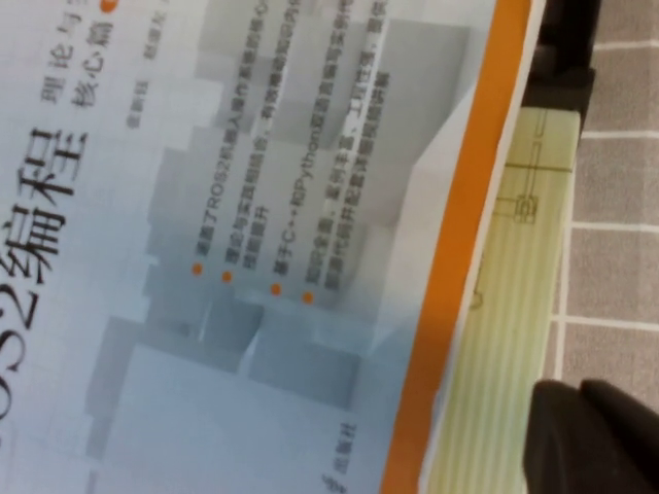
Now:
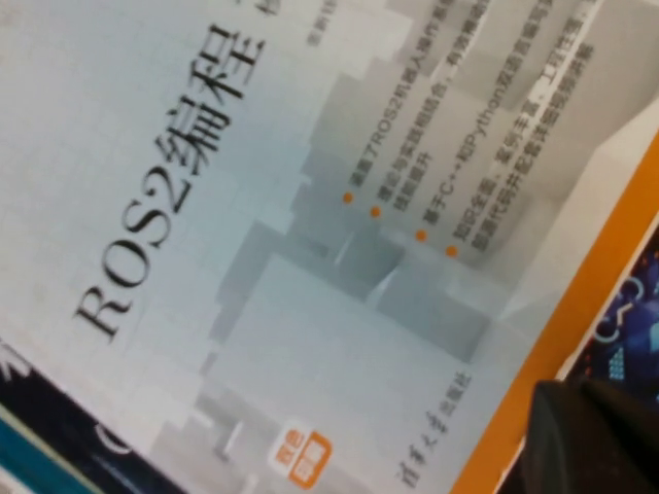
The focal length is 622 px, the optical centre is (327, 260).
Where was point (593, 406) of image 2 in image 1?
on the gripper
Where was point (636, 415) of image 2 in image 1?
on the gripper
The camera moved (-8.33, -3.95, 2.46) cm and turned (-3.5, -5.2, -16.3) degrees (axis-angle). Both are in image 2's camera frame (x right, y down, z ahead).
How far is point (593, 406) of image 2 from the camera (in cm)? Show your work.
Match in image 1: it moves with the camera, so can't triangulate
Estimated depth ≈ 10.2 cm
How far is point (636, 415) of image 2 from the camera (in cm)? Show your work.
Match in image 1: it moves with the camera, so can't triangulate
Estimated depth ≈ 9.9 cm
